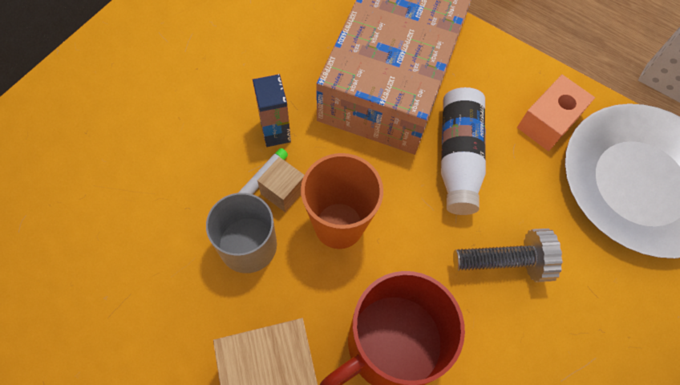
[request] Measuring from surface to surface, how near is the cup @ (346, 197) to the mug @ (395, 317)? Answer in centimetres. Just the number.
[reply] 4
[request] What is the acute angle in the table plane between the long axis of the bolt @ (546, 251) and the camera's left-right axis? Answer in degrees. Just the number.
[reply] 4
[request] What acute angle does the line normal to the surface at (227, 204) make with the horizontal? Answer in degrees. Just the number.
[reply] 1
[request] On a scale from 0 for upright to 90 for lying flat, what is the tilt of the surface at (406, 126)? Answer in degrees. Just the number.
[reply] 0
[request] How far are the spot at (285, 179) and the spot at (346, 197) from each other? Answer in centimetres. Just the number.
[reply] 6
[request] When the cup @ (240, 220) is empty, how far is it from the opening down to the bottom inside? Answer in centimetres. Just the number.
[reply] 6
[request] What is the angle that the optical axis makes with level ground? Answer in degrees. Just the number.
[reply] 66
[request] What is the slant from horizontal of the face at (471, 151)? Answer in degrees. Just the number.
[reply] 7
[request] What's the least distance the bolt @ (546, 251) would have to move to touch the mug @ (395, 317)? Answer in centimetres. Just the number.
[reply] 4
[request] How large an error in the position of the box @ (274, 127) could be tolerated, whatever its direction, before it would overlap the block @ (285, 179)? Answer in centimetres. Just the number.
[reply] 3
